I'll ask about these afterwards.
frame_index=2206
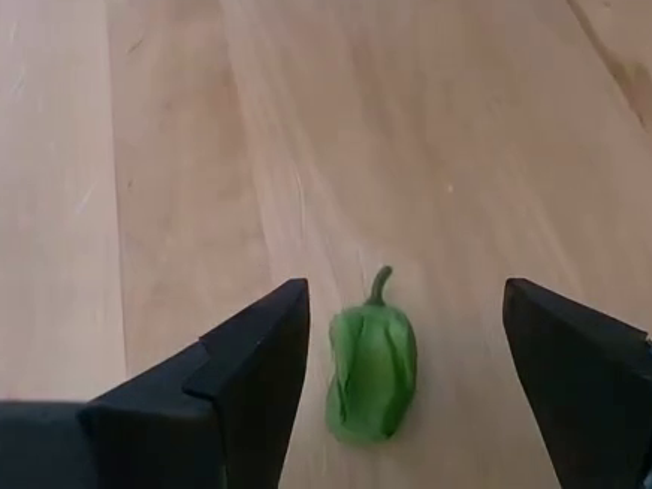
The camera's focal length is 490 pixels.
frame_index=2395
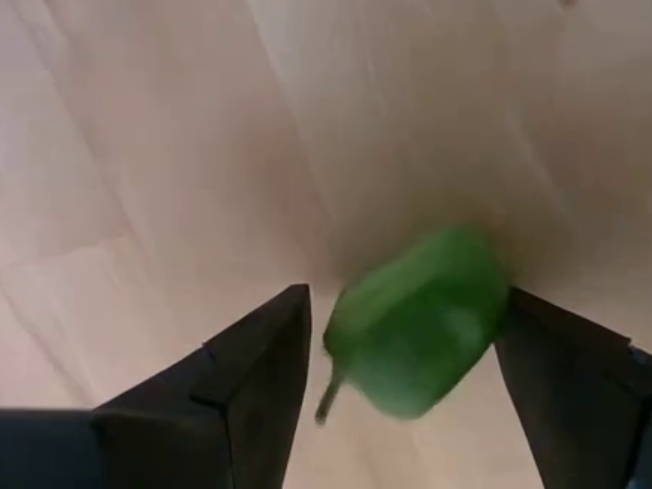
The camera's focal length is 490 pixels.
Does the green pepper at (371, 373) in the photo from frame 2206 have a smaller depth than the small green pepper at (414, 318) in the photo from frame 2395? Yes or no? no
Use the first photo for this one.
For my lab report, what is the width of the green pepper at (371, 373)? 22 mm
